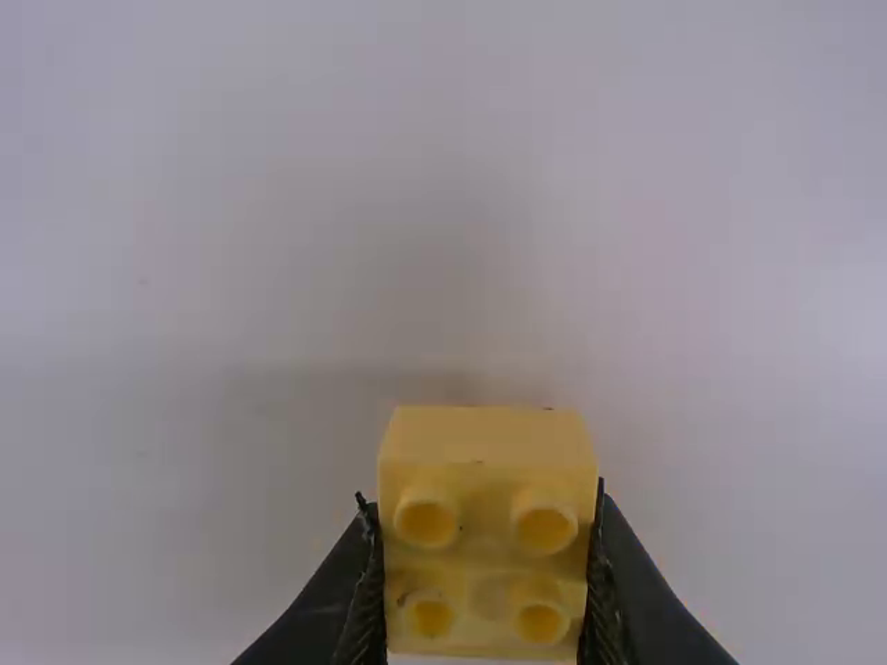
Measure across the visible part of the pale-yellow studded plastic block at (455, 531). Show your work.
Actual size ≈ 3.1 cm
Edges: (382, 529), (589, 535)
Size in pixels = sqrt((589 - 382)^2 + (535 - 529)^2) = 207 px
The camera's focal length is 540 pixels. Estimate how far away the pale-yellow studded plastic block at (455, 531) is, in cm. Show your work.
Distance = focal length * actual size / size in pixels = 540 * 3.1 / 207 = 8.1 cm
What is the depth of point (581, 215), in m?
0.107
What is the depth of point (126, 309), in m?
0.108
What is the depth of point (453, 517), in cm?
7.9
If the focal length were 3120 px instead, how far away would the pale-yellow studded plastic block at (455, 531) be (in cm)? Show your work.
Distance = focal length * actual size / size in pixels = 3120 * 3.1 / 207 = 46.7 cm
